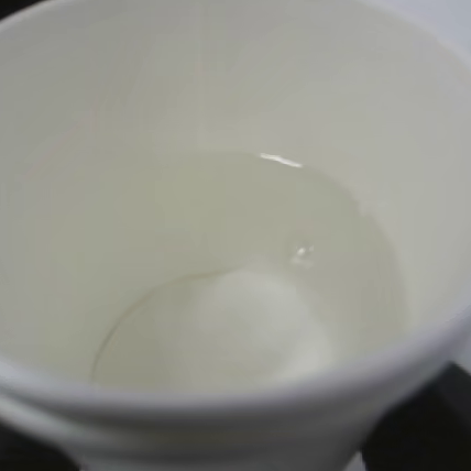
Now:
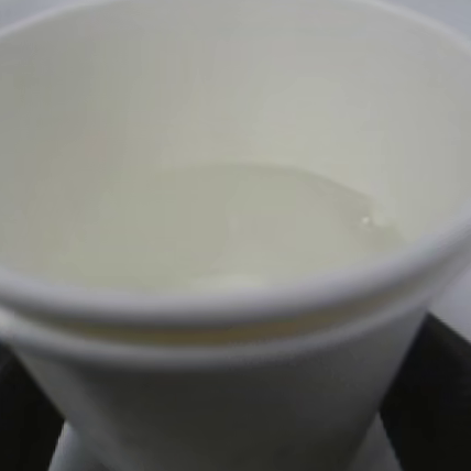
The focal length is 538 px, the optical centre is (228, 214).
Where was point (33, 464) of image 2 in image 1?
on the gripper
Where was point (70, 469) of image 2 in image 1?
out of view
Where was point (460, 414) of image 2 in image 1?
on the gripper
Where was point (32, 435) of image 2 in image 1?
on the gripper
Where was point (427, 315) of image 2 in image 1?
on the gripper
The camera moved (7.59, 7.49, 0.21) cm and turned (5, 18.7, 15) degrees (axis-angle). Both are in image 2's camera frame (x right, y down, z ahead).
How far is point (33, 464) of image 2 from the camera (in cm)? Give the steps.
In image 1: it moves with the camera, so can't triangulate
Depth by eye: about 9.8 cm
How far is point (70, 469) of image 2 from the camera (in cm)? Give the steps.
In image 1: out of view, so can't triangulate
Depth by eye: about 11.9 cm
